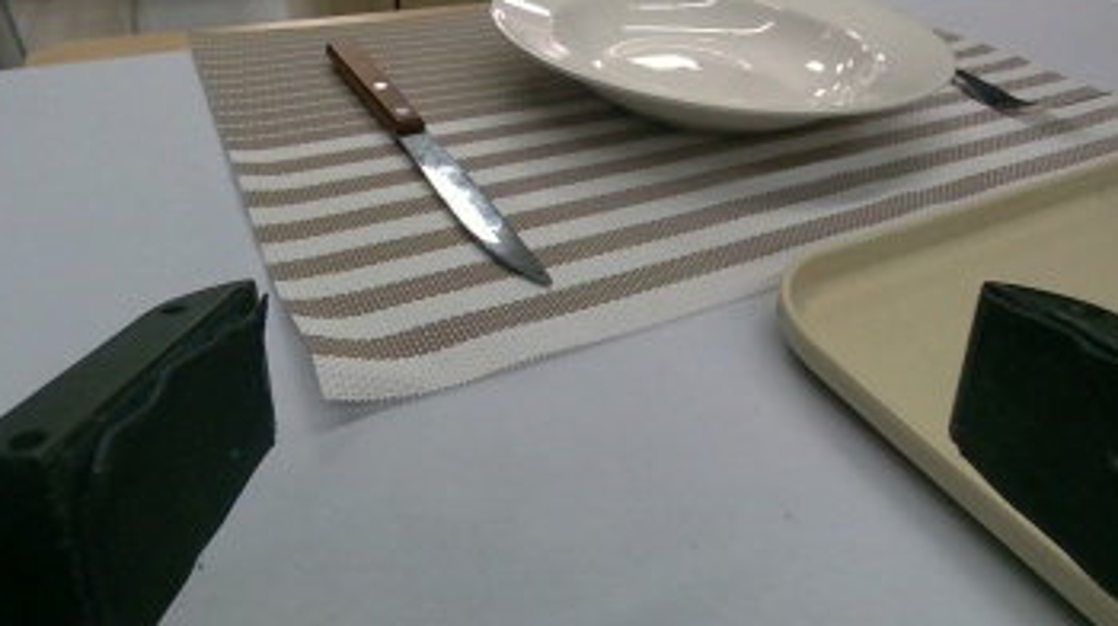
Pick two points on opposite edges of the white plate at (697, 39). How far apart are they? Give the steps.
Actual size ≈ 19.8 cm
Opposite edges: (492, 19), (951, 77)
Size in pixels = √((951 - 492)² + (77 - 19)²) = 463 px
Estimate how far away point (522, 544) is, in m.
0.150
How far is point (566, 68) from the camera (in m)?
0.272
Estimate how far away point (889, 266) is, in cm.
23.1
